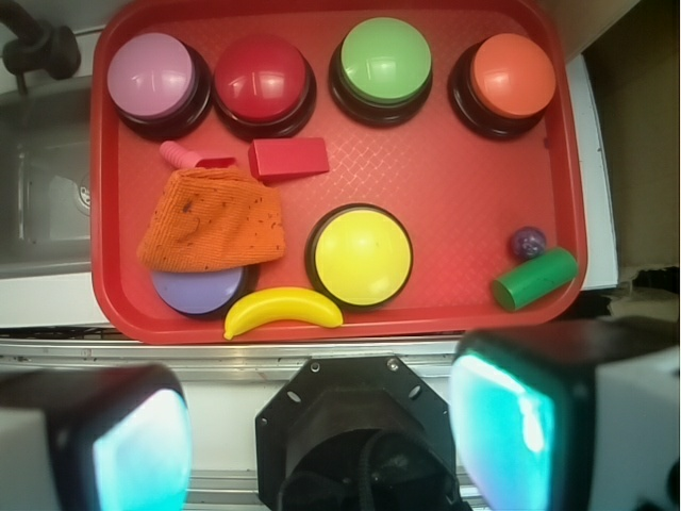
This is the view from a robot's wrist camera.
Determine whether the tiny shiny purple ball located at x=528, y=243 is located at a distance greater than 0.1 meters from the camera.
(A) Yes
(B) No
(A)
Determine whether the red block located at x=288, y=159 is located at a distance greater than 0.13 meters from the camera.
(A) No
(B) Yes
(B)
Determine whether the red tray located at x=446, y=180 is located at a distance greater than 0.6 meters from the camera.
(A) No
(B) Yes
(A)
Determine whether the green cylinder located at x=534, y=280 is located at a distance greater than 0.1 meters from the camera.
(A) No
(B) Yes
(B)
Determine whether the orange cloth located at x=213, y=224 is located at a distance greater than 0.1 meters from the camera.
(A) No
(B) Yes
(B)
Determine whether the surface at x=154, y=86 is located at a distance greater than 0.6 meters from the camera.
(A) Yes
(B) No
(B)
